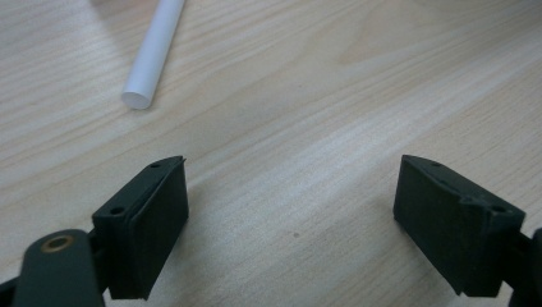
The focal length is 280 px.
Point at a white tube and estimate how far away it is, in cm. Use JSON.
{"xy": [154, 51], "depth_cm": 13.6}
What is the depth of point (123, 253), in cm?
6.1
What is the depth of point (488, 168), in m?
0.114
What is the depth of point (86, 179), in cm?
10.9
